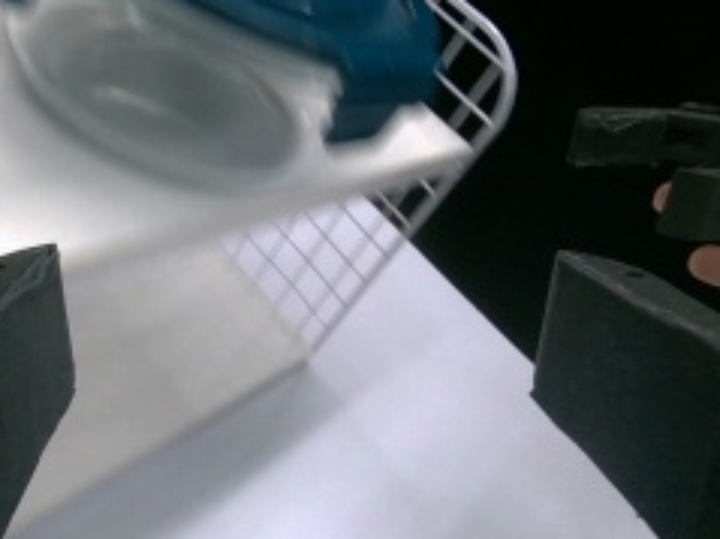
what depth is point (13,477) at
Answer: It's about 8.0 centimeters away.
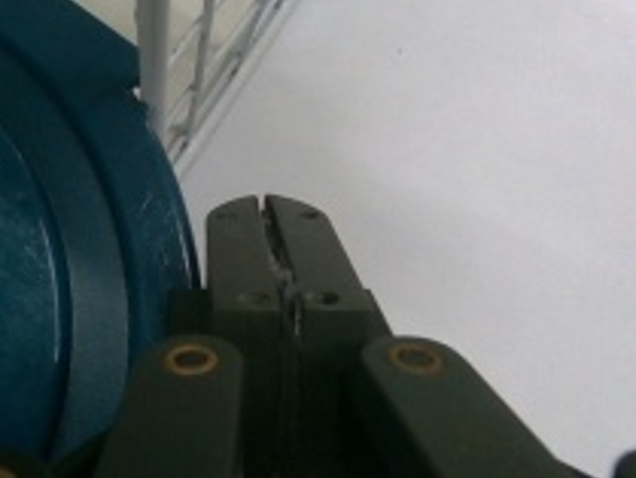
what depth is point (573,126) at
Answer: It's about 20.5 centimeters away.
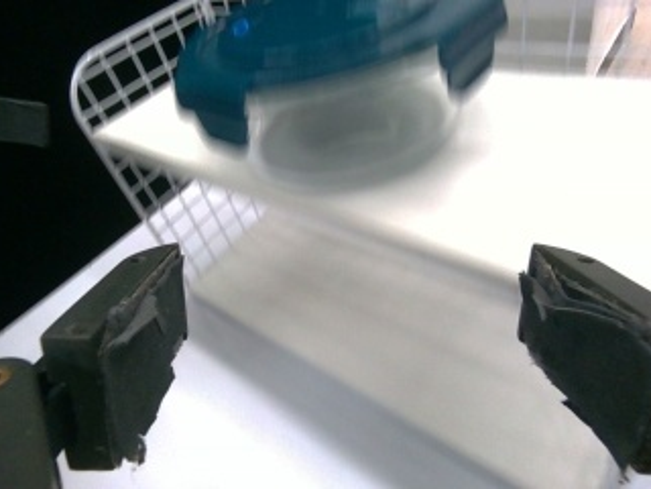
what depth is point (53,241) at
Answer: It's about 75.6 centimeters away.
